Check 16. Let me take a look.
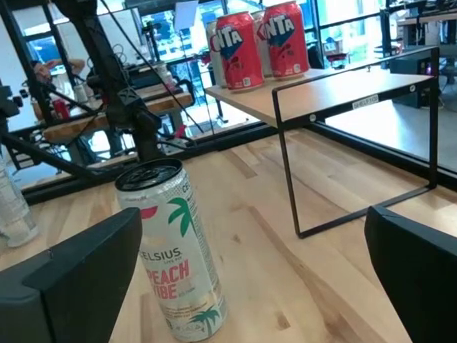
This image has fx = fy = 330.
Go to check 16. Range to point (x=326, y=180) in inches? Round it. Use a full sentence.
The range from the camera to point (x=326, y=180) is 20in.
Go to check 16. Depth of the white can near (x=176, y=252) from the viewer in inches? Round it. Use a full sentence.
The white can near (x=176, y=252) appears at a camera distance of 9in.
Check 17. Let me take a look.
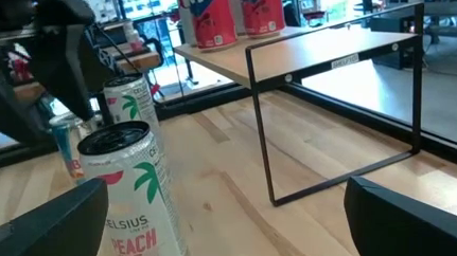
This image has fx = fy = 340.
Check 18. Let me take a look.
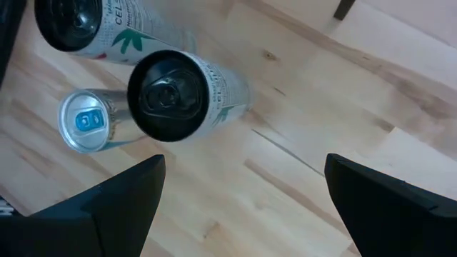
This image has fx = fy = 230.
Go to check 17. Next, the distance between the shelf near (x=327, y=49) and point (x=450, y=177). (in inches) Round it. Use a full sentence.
Going straight from the shelf near (x=327, y=49) to point (x=450, y=177) covers 8in.
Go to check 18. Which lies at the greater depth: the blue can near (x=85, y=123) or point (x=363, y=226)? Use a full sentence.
Of the blue can near (x=85, y=123) and point (x=363, y=226), the one with the larger depth is the blue can near (x=85, y=123).
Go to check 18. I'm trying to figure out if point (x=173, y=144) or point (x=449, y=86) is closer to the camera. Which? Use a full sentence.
Between point (x=173, y=144) and point (x=449, y=86), the one closer to the camera is point (x=449, y=86).
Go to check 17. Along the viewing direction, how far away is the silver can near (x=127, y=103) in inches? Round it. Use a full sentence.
The image puts the silver can near (x=127, y=103) at a depth of 17in.
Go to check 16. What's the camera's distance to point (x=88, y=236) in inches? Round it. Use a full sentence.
The camera's distance to point (x=88, y=236) comes out to 3in.
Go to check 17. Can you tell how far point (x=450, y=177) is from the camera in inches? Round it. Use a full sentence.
The estimated depth of point (x=450, y=177) from the camera is 15in.
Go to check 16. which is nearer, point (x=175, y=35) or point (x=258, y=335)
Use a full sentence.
Comparing point (x=175, y=35) and point (x=258, y=335), the smaller distance from the camera belongs to point (x=258, y=335).
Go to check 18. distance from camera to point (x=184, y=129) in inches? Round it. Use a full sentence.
The camera's distance to point (x=184, y=129) comes out to 5in.
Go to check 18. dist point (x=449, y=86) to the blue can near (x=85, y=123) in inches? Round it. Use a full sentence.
The real-world distance between point (x=449, y=86) and the blue can near (x=85, y=123) is approximately 13in.
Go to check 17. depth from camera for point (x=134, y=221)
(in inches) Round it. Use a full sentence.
Relative to the camera, point (x=134, y=221) sits at a depth of 9in.
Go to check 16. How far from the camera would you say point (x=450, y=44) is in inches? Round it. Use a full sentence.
The camera's distance to point (x=450, y=44) comes out to 129in.
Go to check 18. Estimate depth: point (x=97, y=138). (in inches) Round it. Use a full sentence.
The estimated depth of point (x=97, y=138) from the camera is 7in.
